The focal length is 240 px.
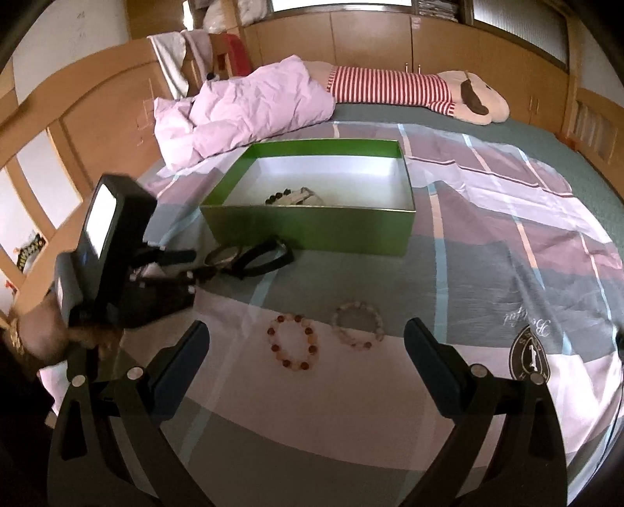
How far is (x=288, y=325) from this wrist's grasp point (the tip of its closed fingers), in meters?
0.127

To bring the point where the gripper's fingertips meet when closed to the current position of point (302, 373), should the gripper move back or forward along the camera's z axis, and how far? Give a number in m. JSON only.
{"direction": "forward", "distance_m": 0.081}

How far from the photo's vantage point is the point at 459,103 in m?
0.657

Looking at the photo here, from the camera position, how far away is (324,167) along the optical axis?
1.415ft

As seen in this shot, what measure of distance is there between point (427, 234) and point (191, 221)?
0.390 metres

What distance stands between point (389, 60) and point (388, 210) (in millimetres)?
1103

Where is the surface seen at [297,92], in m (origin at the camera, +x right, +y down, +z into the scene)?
(-0.032, -0.475, 0.592)

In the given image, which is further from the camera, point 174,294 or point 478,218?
point 478,218

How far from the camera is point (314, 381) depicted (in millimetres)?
203

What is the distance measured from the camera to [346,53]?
33.42 inches

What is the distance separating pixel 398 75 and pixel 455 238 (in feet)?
2.870

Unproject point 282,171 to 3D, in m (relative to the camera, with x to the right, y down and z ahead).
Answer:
(-0.052, -0.164, 0.453)

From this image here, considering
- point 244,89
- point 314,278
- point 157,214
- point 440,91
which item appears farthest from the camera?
point 440,91

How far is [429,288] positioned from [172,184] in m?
0.597

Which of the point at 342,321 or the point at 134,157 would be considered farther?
the point at 134,157

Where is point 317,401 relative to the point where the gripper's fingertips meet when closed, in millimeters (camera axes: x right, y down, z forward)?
(7, 97, 61)

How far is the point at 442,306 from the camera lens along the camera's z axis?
235 mm

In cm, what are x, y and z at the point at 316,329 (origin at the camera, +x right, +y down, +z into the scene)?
(0.8, 7.8, 24.0)

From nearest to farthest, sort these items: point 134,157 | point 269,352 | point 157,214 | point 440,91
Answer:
point 269,352, point 157,214, point 134,157, point 440,91

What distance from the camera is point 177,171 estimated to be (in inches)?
22.39

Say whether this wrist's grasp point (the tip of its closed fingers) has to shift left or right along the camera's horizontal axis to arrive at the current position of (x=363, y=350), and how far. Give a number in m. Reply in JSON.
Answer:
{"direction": "right", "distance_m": 0.052}

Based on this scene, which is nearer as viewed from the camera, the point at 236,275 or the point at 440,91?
the point at 236,275

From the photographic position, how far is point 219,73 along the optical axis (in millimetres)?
812

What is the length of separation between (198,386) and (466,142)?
0.778 metres

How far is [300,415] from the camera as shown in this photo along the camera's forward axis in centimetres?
18.2

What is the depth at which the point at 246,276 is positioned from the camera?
0.299 metres

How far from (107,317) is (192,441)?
0.146m
